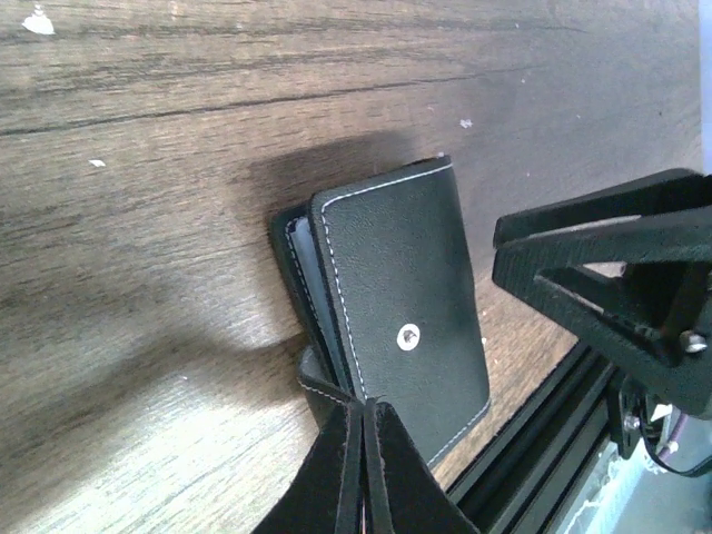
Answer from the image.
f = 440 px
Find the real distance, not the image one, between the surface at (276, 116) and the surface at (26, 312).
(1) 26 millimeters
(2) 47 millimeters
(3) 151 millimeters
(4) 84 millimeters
(4)
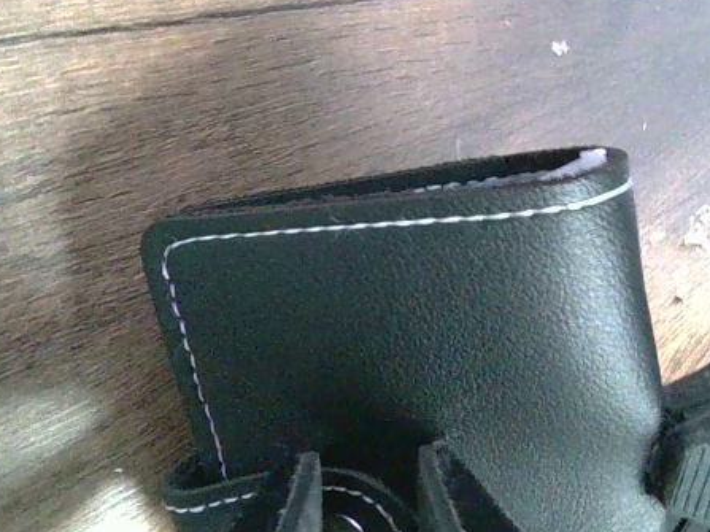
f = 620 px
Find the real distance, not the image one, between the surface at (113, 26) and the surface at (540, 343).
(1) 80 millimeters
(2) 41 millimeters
(1)
